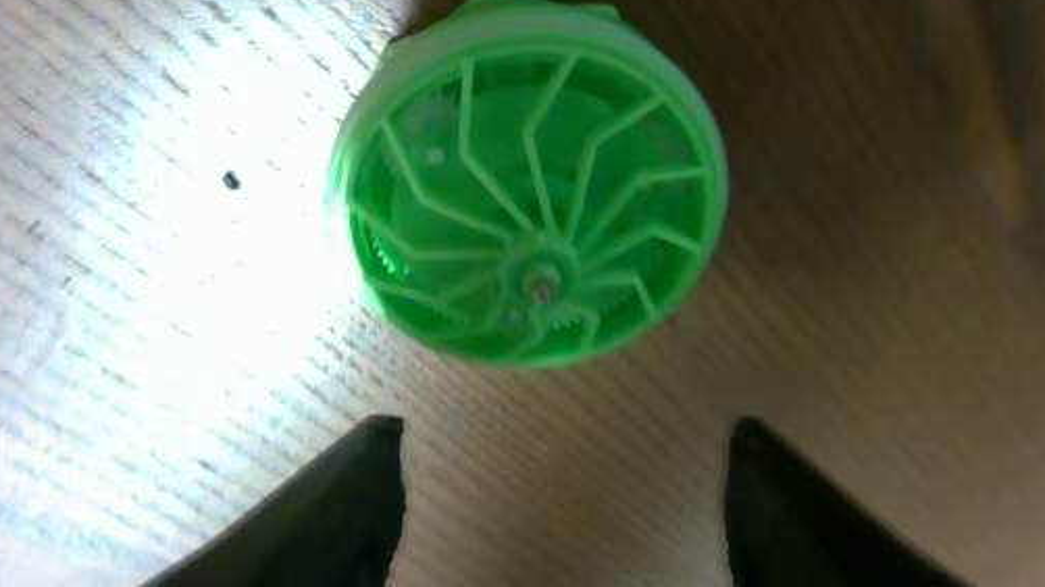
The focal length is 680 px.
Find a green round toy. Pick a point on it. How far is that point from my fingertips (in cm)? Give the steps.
Where the fingertips would meet: at (545, 453), depth ≈ 9.5 cm
Green round toy: at (527, 182), depth ≈ 8.3 cm
Forward = object depth - fingertip depth = 8.3 - 9.5 = -1.2 cm
Right of the fingertips ≈ -0.2 cm
Down from the fingertips ≈ -3.8 cm
Distance = sqrt(forward^2 + right^2 + down^2) = sqrt((-1.2)^2 + (-0.2)^2 + (-3.8)^2) = 4.0 cm
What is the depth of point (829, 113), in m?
0.111
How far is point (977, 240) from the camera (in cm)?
12.7
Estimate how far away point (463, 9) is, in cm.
9.5
